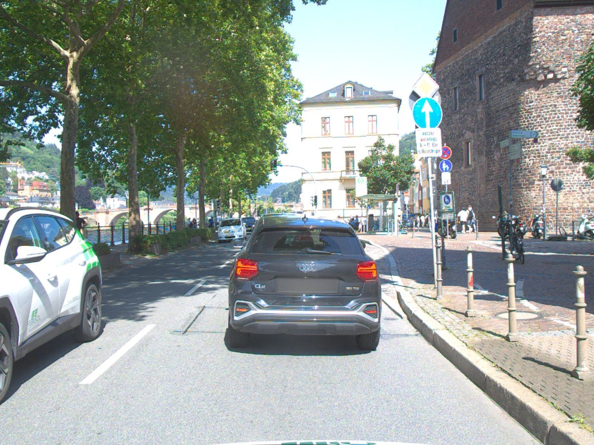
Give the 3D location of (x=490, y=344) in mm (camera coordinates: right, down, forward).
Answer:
(2079, 1251, 6436)

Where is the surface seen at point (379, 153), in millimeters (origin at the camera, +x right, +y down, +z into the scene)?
(6136, -4850, 44324)

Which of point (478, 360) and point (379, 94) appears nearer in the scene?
point (478, 360)

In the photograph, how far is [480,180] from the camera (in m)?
46.5

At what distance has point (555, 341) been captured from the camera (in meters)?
6.41

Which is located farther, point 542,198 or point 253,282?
point 542,198

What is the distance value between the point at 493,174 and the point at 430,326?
3905cm

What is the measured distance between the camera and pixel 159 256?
85.3 feet

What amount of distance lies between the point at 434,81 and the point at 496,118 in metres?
35.1

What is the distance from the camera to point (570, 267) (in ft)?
46.4

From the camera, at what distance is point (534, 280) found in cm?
1157

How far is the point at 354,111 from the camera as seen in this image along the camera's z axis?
68615mm

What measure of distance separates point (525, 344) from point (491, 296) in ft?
10.9

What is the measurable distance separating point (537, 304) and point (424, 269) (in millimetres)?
6553

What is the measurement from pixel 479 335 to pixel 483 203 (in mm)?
41245

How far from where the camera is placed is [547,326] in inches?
279

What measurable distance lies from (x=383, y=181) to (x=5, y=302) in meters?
39.1

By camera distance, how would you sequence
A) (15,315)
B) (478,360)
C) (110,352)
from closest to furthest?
1. (15,315)
2. (478,360)
3. (110,352)

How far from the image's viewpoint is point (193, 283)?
1386cm

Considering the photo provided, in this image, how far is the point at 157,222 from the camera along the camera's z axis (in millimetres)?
47112

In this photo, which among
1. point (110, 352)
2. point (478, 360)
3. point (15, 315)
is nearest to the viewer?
point (15, 315)

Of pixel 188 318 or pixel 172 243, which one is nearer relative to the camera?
pixel 188 318

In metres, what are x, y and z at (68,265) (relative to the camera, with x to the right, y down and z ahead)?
(-2.62, 0.47, 6.86)
